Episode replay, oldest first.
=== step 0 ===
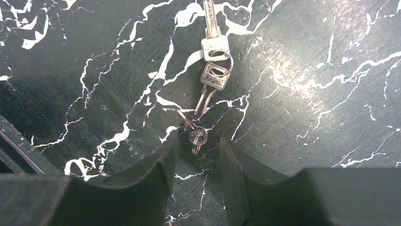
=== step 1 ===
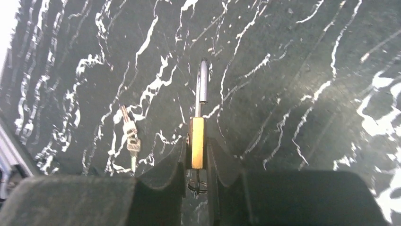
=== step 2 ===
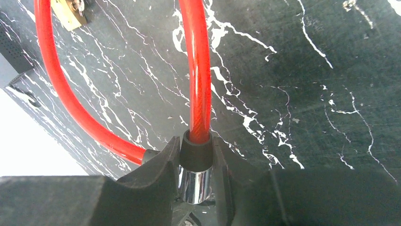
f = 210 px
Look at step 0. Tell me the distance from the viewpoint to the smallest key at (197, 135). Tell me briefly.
Somewhere near 161 millimetres.
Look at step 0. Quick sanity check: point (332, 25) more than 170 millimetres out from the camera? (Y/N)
N
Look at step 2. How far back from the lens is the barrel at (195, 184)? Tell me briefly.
143 millimetres.
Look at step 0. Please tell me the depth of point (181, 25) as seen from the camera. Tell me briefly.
Somewhere near 143 millimetres.
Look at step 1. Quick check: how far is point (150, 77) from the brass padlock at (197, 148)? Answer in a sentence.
They're about 138 millimetres apart.
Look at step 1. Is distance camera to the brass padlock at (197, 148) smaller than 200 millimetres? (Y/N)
Y
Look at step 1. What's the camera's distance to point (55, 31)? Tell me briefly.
Maybe 328 millimetres.
